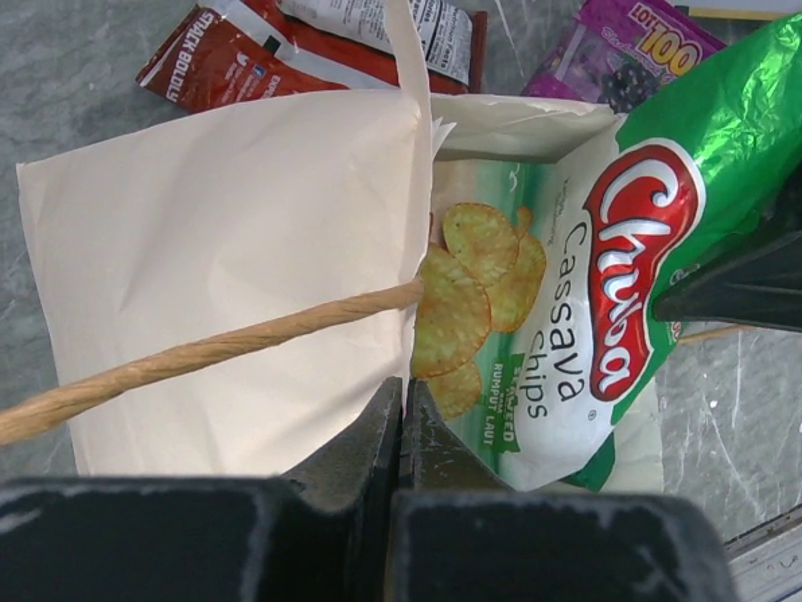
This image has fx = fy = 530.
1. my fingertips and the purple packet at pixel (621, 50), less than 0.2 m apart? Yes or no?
No
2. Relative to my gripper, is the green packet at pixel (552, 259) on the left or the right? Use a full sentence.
To line up with the green packet at pixel (552, 259), the gripper must shift right.
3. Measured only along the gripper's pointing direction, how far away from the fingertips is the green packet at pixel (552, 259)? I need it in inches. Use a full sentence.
Along the gripper's pointing direction, the green packet at pixel (552, 259) lies ahead of the fingertips by 4.5 in.
